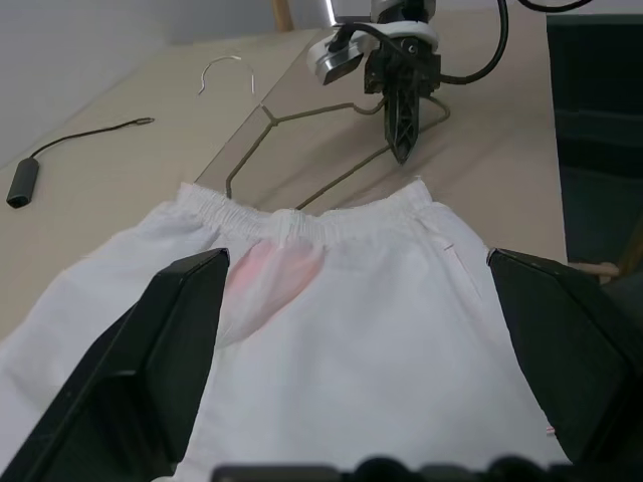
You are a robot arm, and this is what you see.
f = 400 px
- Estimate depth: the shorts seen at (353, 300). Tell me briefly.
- 295 mm.
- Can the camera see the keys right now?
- no
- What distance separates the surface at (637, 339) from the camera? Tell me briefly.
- Roughly 62 mm.
